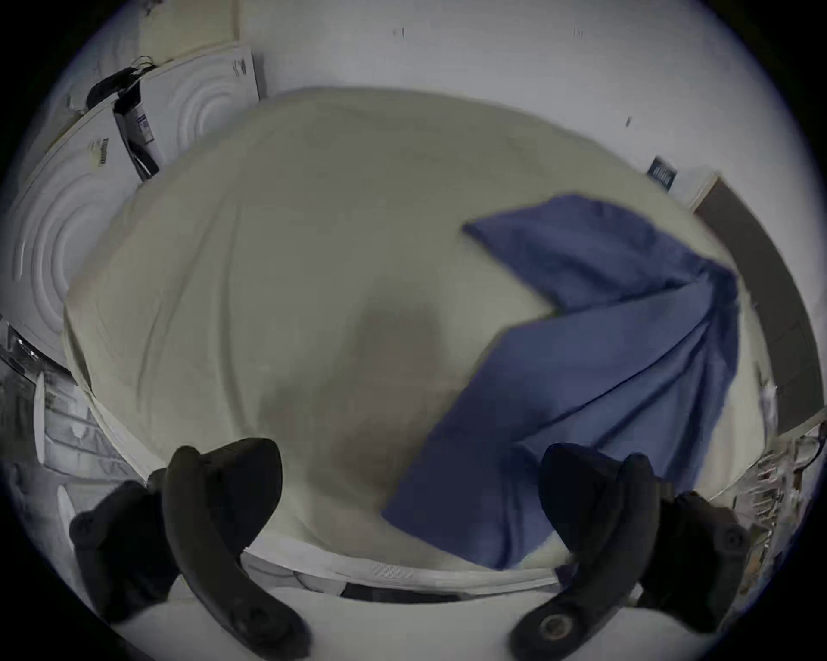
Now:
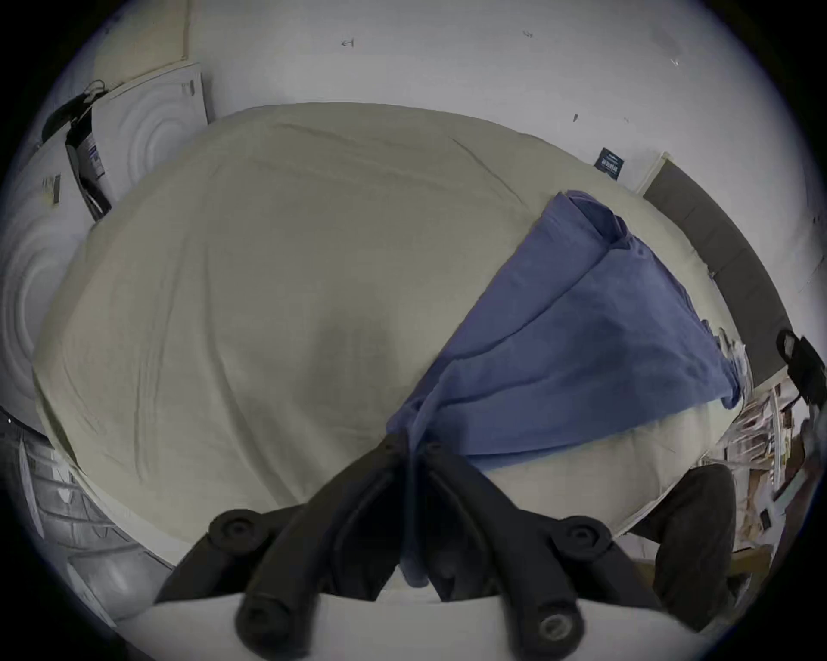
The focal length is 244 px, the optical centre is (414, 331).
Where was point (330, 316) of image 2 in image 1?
[330, 238]
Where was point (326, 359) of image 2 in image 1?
[315, 271]
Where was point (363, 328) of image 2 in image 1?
[357, 248]
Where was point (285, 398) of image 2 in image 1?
[271, 300]
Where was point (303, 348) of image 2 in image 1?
[299, 261]
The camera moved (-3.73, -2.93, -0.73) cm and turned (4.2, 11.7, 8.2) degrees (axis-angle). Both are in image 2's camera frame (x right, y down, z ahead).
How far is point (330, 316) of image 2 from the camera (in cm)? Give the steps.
In image 1: (330, 238)
Lens distortion: too large to triangulate
Depth ≈ 13.4 cm
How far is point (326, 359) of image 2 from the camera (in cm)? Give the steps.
In image 1: (315, 271)
Lens distortion: small
With the camera's turn undone = (315, 271) rotated by (-4.2, -11.7, -8.2) degrees = (245, 304)
Shift in x = 245 - 326 = -81 px
Pixels from centre = 245 - 414 = -169 px
Depth = (focal length × move right - pixels from centre × move ahead) / shift = (244 × (-3.73) - (-169) × (-0.73)) / (-81) = (-910.12 - 123.37) / (-81) = -1033.49 / (-81) = 12.8 cm
